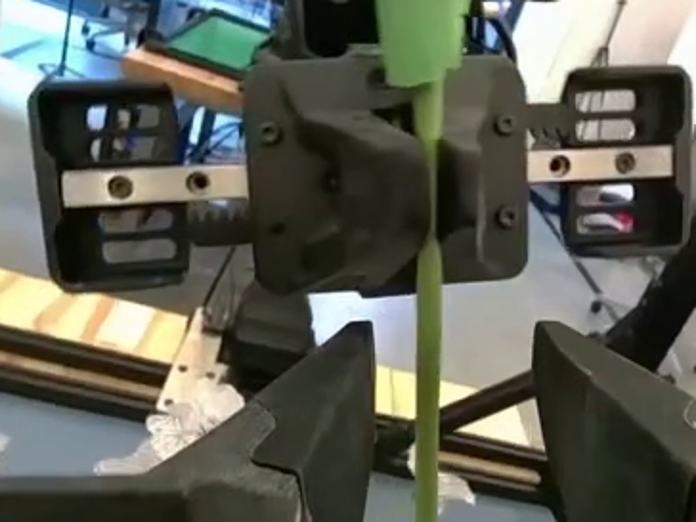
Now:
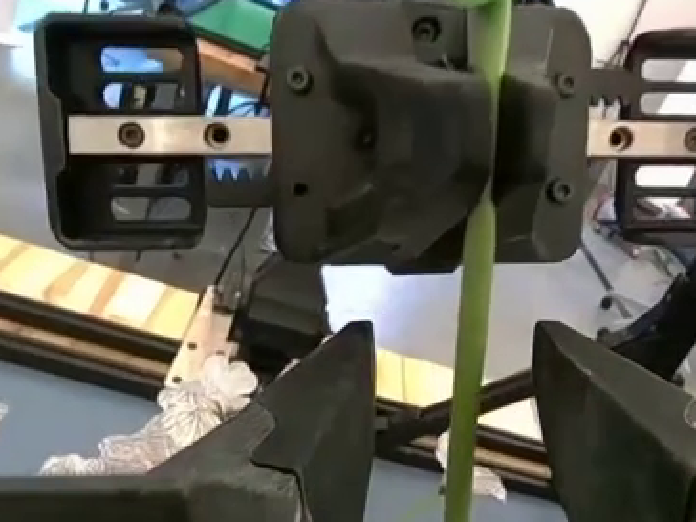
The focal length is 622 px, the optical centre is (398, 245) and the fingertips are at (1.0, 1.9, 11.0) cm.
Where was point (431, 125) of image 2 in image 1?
[383, 179]
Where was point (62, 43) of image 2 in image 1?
[53, 107]
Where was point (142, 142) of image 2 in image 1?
[130, 193]
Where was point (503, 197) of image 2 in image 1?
[441, 233]
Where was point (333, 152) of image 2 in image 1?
[303, 194]
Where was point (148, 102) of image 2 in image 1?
[132, 151]
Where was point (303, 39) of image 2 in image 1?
[270, 97]
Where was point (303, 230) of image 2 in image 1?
[279, 265]
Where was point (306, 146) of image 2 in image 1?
[279, 190]
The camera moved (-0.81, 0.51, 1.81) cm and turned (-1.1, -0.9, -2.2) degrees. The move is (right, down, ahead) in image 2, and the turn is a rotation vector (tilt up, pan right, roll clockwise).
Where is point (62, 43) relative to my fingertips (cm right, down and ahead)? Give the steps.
Match in image 1: (53, 107)
Lens distortion: small
Without the rotation = (53, 107) rotated by (1.1, 0.9, 2.2) degrees = (70, 83)
Shift in y = 83 - 43 = 40 px
Pixels from centre = 83 - 245 = -162 px
Depth = (focal length * move down - pixels from centre * move ahead) / shift = (622 * 0.51 - (-162) * 1.81) / 40 = (317.22 - (-293.22)) / 40 = 610.44 / 40 = 15.3 cm
Right of the camera = (x - centre x) * depth / focal length = (62 - 398) * 15.3 / 622 = -8.3 cm
Down from the camera = (y - centre y) * depth / focal length = (43 - 245) * 15.3 / 622 = -5.0 cm
From the fingertips = (right, down, depth) - fingertips = (-8.3, -5.0, 15.3) - (1.0, 1.9, 11.0) = (-9.3, -6.9, 4.3) cm
Would the fingertips close on that exact spot? no
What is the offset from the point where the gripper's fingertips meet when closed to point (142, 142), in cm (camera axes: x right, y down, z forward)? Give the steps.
Match in image 1: (130, 193)
Lens distortion: small
Without the rotation = (130, 193) rotated by (1.1, 0.9, 2.2) degrees = (143, 171)
Shift in y = 171 - 142 = 29 px
Pixels from centre = 171 - 245 = -74 px
Depth = (focal length * move down - pixels from centre * move ahead) / shift = (622 * 0.51 - (-74) * 1.81) / 29 = (317.22 - (-133.94)) / 29 = 451.16 / 29 = 15.6 cm
Right of the camera = (x - centre x) * depth / focal length = (142 - 398) * 15.6 / 622 = -6.4 cm
Down from the camera = (y - centre y) * depth / focal length = (142 - 245) * 15.6 / 622 = -2.6 cm
From the fingertips = (right, down, depth) - fingertips = (-6.4, -2.6, 15.6) - (1.0, 1.9, 11.0) = (-7.4, -4.5, 4.6) cm
Would the fingertips close on that exact spot? no
